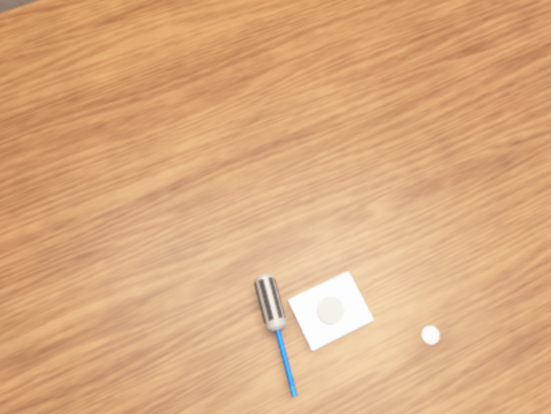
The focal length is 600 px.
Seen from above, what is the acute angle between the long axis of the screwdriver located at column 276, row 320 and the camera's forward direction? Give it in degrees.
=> 19
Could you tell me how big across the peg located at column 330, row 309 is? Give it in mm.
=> 29
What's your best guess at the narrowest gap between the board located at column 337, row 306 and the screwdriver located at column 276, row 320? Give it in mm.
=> 7
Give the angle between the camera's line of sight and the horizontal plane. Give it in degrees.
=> 71
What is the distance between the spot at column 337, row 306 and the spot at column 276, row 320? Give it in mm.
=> 65
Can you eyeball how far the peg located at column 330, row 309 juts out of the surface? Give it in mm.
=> 9
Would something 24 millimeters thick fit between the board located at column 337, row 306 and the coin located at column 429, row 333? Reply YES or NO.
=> YES
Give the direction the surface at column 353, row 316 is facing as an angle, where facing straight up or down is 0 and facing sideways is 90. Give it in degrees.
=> 0
